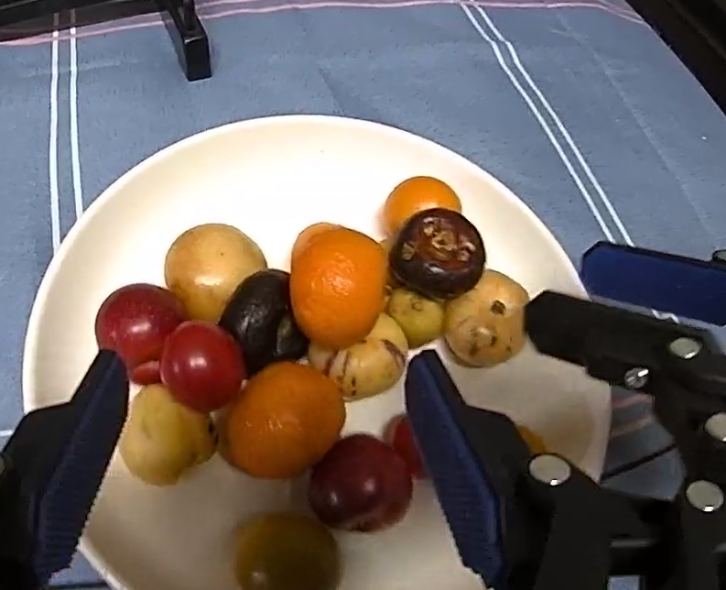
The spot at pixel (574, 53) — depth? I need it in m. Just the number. 0.397
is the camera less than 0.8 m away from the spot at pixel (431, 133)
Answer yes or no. Yes
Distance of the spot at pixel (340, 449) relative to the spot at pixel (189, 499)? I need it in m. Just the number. 0.065
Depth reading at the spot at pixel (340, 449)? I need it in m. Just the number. 0.202
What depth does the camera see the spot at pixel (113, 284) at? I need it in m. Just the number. 0.232
